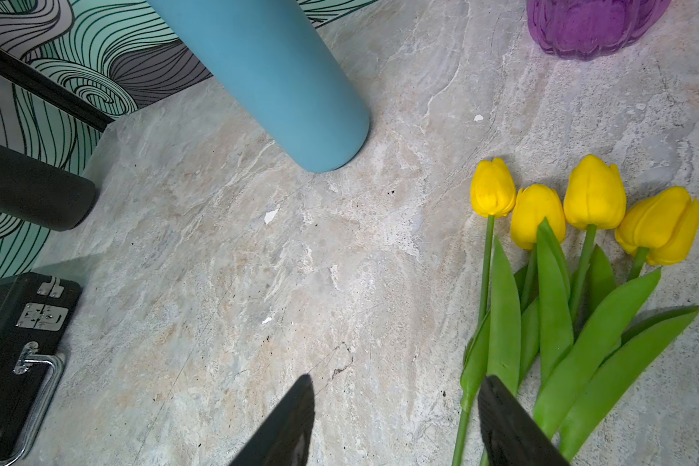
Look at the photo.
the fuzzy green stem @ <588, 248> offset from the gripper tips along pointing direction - 103 millimeters
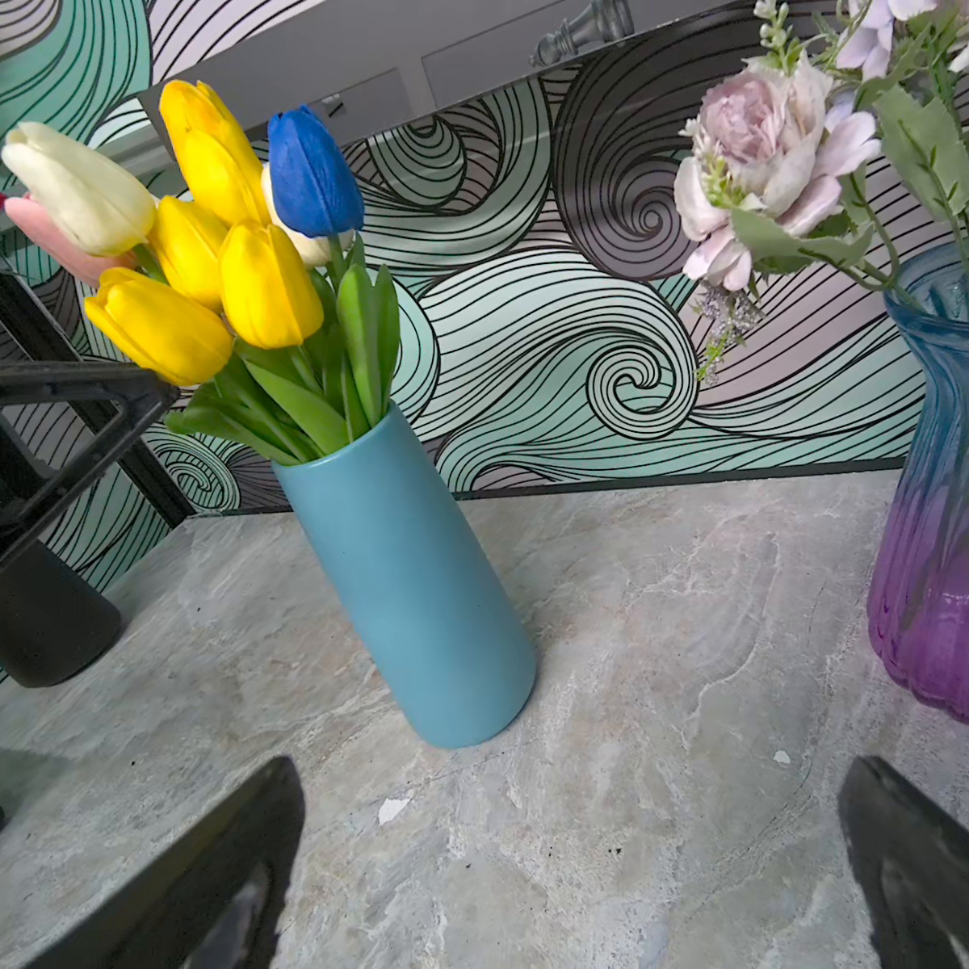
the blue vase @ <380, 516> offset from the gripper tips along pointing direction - 172 millimeters
